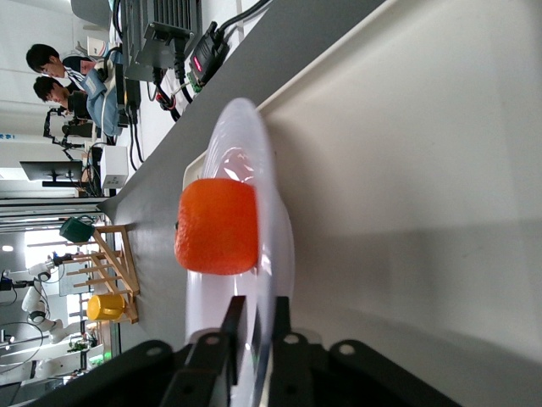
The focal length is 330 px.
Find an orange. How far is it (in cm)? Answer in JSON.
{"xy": [216, 225], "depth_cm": 19.0}
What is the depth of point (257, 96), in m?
0.265
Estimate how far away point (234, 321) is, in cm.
13.5
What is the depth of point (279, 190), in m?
0.236
